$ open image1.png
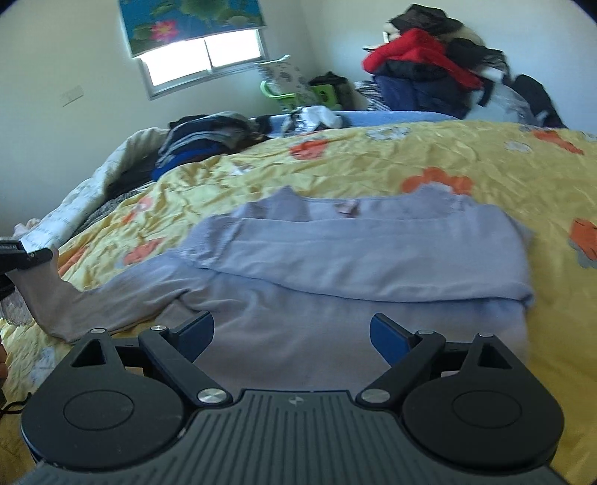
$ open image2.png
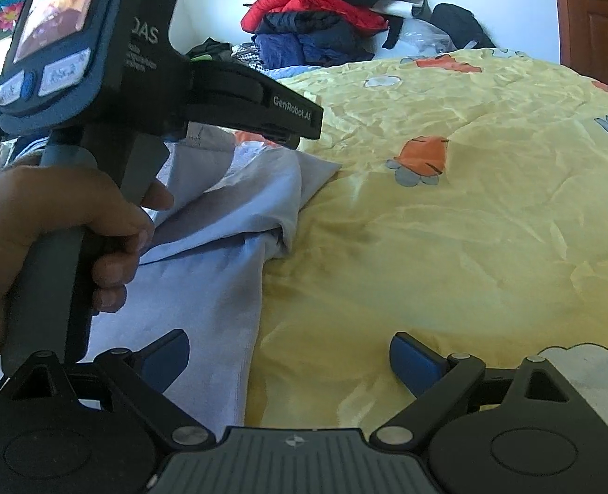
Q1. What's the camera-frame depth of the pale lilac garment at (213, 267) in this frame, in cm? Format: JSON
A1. {"result_cm": 22.2}

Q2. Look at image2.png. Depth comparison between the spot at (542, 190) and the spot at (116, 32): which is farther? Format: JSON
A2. {"result": "spot at (542, 190)"}

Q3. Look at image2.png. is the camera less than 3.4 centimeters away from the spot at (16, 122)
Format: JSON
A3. {"result": false}

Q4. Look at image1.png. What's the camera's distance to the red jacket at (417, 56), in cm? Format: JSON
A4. {"result_cm": 105.1}

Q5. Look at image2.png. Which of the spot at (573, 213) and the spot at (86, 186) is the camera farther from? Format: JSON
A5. {"result": "spot at (573, 213)"}

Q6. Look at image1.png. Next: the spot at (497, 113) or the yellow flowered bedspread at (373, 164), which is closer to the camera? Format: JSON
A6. {"result": "yellow flowered bedspread at (373, 164)"}

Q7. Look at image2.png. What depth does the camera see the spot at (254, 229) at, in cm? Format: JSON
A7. {"result_cm": 22.5}

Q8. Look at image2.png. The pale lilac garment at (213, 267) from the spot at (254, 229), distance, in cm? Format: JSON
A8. {"result_cm": 3.7}

